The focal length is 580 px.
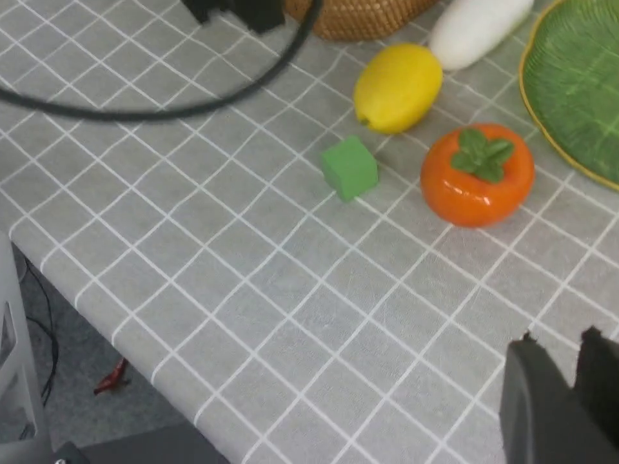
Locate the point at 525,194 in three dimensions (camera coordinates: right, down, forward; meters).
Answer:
(0.165, -0.028, 0.442)

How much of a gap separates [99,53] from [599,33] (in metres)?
0.49

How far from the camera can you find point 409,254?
18.47 inches

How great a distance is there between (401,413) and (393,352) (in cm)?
4.4

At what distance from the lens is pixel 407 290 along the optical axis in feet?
1.49

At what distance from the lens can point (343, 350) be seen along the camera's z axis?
0.44m

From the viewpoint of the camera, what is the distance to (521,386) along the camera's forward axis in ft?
0.30

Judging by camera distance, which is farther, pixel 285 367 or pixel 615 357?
pixel 285 367

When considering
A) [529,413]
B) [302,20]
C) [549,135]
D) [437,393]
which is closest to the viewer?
[529,413]

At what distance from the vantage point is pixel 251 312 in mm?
460

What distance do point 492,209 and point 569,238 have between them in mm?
78

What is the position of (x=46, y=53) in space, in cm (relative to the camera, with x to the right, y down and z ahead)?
(-27.4, -18.7, 62.9)

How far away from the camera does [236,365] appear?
44.0 cm

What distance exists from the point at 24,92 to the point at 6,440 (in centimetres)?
34.5

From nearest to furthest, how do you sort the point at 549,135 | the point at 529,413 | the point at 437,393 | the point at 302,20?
the point at 529,413
the point at 437,393
the point at 549,135
the point at 302,20

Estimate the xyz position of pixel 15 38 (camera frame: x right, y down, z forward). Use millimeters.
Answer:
(-314, -207, 644)

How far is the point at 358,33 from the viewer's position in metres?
0.57

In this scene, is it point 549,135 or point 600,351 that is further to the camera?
point 549,135

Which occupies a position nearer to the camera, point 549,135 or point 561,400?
point 561,400

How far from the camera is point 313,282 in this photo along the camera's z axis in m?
0.47

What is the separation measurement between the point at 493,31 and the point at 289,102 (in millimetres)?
198

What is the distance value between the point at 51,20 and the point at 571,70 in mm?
541

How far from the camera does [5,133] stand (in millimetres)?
580
